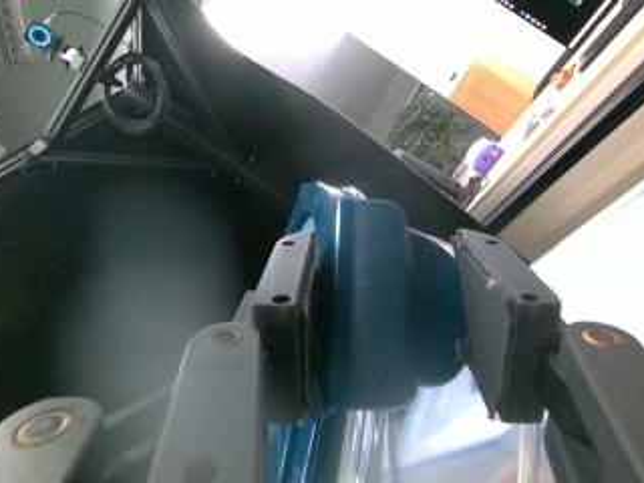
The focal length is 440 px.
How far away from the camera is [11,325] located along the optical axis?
1.230 meters

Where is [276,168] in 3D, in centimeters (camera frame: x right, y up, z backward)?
(-16.3, 26.8, -161.1)

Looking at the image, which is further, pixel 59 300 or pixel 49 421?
pixel 59 300

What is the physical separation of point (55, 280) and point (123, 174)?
0.422 m

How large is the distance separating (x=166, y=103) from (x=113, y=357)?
33.07 inches

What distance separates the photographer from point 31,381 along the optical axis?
118.5 cm

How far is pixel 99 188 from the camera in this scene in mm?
1490

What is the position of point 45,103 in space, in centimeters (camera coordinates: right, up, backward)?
(-190.0, 95.0, -310.5)

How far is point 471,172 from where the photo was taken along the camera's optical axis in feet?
6.303

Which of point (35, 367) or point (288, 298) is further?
point (35, 367)

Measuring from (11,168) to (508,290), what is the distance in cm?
167.4

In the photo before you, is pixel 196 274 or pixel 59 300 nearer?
pixel 59 300

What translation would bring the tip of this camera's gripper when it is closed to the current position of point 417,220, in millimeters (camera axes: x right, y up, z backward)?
(302, 76, -1321)

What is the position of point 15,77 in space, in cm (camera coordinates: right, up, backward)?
(-201.0, 107.8, -297.3)

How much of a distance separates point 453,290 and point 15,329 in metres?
1.430

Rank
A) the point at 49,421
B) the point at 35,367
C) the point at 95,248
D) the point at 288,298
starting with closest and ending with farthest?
the point at 49,421 < the point at 288,298 < the point at 35,367 < the point at 95,248

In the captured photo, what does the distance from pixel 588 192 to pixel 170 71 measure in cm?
148.5

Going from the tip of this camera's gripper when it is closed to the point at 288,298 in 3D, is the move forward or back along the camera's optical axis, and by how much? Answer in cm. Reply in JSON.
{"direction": "back", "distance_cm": 2.9}

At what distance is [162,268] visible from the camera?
1.456m

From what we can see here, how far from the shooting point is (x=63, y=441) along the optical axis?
0.057m

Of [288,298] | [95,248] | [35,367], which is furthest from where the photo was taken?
[95,248]

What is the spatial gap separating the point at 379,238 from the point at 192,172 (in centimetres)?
162.3

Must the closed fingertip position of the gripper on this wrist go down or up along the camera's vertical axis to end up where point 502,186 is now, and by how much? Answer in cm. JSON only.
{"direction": "up", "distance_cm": 19.1}

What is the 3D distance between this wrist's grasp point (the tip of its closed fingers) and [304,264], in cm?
2.6

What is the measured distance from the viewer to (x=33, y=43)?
1.412 meters

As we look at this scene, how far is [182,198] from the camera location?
1.581 metres

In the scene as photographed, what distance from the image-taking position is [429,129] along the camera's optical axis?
4370 millimetres
